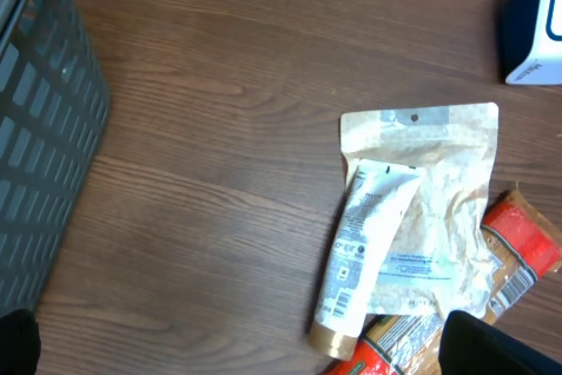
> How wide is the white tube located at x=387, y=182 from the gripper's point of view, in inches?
I'd estimate 2.0 in.
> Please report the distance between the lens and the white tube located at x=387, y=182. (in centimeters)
It's 40.8 cm away.
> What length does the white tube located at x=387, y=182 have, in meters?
About 0.212 m, I think.
